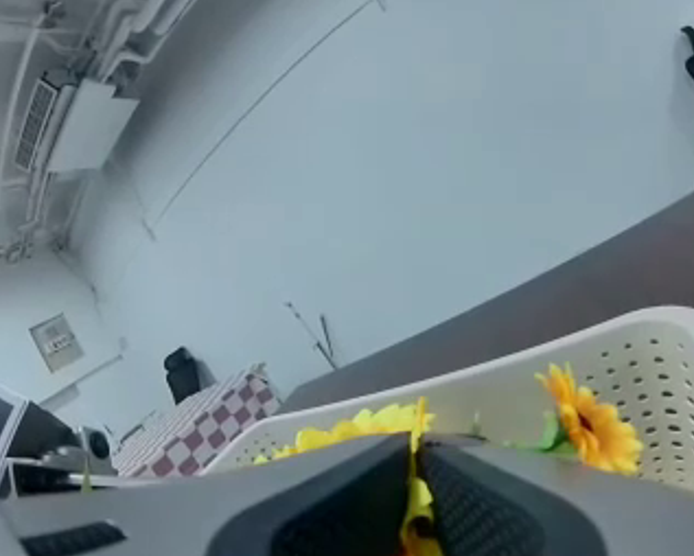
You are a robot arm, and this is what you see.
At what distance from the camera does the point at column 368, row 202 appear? 1.84 m
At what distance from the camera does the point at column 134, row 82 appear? 2.16 m
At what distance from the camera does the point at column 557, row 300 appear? 0.44 m
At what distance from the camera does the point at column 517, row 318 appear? 0.48 m
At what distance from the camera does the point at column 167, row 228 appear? 2.71 m
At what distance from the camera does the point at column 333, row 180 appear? 1.90 m
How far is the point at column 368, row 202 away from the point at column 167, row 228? 1.86 m
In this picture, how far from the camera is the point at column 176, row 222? 2.63 m
